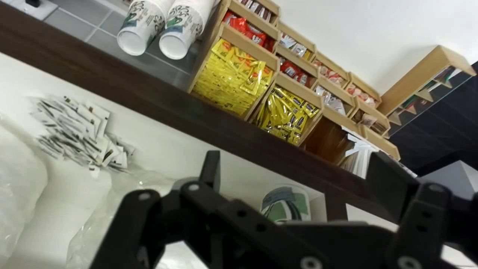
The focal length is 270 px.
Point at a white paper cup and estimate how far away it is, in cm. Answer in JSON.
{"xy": [185, 26], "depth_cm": 57.4}
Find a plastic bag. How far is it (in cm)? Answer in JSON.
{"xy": [24, 176], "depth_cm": 33.3}
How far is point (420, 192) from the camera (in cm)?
11.3
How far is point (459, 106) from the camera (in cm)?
227.4
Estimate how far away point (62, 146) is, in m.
0.31
